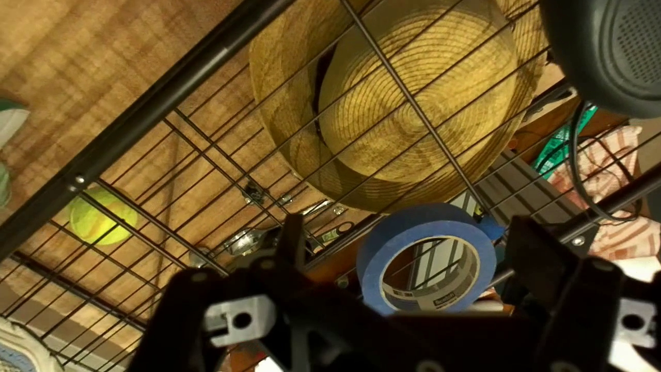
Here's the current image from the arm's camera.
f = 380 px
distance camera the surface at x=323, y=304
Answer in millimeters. 90 mm
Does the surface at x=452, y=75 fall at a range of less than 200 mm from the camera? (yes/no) no
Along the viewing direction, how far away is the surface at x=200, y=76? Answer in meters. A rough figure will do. 0.22 m
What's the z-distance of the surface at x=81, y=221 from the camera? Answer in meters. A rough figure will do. 0.44 m
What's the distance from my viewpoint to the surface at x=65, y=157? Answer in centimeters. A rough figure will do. 54 cm
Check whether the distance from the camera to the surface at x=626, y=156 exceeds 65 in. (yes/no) no
